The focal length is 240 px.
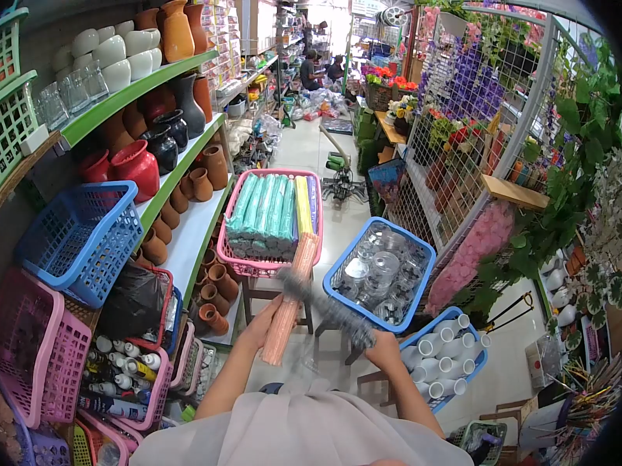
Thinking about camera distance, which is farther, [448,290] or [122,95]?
[448,290]

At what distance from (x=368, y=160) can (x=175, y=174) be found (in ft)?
6.507

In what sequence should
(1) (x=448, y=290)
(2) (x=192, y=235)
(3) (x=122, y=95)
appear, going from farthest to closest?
(2) (x=192, y=235) → (1) (x=448, y=290) → (3) (x=122, y=95)

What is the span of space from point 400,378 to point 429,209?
3.251ft

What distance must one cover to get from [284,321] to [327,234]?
154.0 centimetres

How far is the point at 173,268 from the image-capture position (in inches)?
34.91

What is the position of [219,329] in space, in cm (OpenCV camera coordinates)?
(-48.4, 52.5, 114.5)

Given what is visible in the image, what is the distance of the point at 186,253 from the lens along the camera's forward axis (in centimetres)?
94.7

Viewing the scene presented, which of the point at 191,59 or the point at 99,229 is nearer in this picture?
the point at 99,229

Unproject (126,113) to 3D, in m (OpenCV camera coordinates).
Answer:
(-0.589, -0.390, 0.524)

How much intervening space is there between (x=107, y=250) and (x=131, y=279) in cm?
23.8

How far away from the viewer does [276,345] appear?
435 millimetres

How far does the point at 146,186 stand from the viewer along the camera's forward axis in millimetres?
572

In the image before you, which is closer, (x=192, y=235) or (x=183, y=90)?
(x=183, y=90)

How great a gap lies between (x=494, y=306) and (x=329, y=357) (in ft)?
4.245

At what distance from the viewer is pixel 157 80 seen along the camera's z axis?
0.457 meters

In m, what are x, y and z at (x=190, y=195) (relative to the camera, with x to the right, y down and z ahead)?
(-0.634, -0.200, 1.140)

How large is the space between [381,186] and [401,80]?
1398 millimetres

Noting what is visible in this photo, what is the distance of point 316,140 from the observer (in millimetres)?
2927

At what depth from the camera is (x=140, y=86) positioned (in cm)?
40.2

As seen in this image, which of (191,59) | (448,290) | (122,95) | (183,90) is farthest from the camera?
(448,290)

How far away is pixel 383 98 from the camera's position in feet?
6.294

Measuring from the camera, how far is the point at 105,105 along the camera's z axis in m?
0.312
